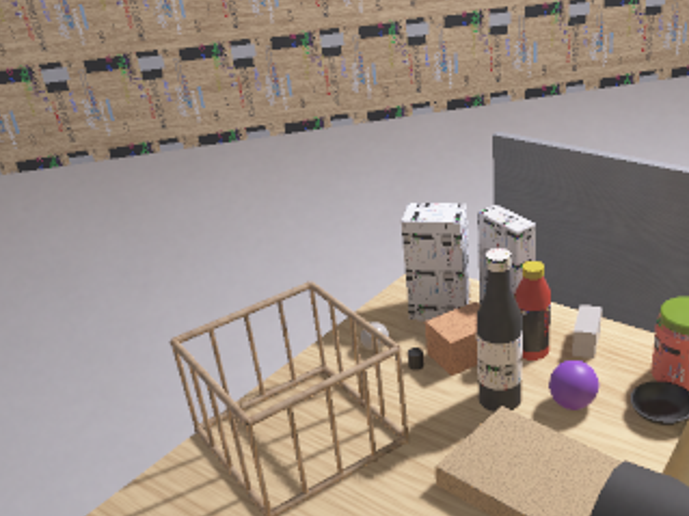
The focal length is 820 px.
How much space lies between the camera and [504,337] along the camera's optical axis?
3.373 ft

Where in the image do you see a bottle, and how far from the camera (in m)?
[534, 311], 1.138 m

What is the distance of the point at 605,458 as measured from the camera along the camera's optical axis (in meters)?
0.94

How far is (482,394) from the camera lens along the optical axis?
1092 millimetres

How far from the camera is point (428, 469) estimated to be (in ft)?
3.32

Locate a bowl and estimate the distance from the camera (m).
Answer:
[662, 402], 1.059 m

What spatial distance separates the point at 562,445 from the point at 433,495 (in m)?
0.17

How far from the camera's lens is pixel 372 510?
0.96 meters

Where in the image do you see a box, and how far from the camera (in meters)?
(435,258), 1.241 meters

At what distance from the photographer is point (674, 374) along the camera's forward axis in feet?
3.49

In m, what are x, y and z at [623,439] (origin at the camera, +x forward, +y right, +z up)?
(1.014, 0.359, -0.234)

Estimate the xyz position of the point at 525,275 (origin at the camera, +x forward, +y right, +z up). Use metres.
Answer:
(1.128, 0.255, -0.025)

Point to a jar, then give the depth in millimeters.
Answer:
(685, 342), 1033 millimeters

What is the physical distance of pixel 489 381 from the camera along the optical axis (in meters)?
1.07

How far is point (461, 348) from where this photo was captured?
3.790ft
